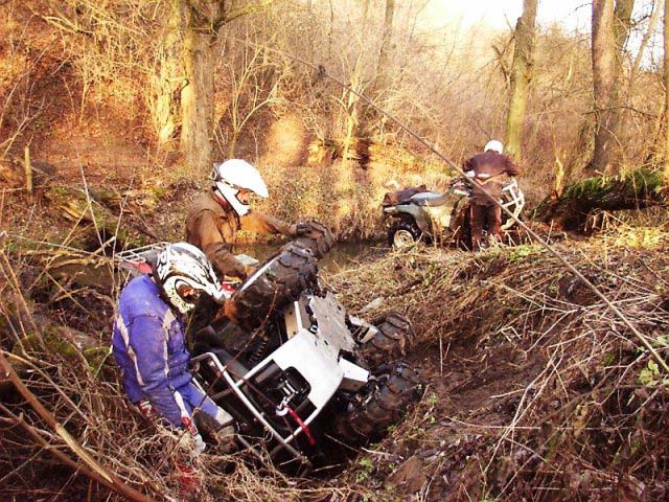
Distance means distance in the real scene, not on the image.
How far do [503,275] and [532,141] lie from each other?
14506mm

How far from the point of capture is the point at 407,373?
3.89m

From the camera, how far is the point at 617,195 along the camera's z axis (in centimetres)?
744

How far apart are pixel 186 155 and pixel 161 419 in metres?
12.6

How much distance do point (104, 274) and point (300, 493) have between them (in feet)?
15.3

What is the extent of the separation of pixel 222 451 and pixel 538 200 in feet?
41.9

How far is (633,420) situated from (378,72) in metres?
16.3

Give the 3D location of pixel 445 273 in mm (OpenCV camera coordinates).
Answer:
(1190, 240, 6066)

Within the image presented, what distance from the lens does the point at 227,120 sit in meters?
19.0

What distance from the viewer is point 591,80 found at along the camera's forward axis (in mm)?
14195

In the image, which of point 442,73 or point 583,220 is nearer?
point 583,220

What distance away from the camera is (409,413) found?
3969 millimetres

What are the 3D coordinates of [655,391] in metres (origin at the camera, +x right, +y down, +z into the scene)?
(1.50, 0.66, 2.66)

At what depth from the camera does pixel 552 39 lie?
614 inches

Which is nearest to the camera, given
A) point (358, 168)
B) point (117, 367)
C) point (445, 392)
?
point (117, 367)

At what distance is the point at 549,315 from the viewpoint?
4.31 meters

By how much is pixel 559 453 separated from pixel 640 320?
942 millimetres

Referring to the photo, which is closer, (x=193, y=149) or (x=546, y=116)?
(x=193, y=149)

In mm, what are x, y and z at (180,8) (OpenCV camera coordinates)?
(-3694, -5797, 13602)

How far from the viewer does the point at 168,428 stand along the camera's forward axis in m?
3.27

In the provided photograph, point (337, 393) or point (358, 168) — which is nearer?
point (337, 393)

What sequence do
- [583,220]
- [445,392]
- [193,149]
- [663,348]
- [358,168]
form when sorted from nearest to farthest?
1. [663,348]
2. [445,392]
3. [583,220]
4. [193,149]
5. [358,168]

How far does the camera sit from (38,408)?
65.5 inches
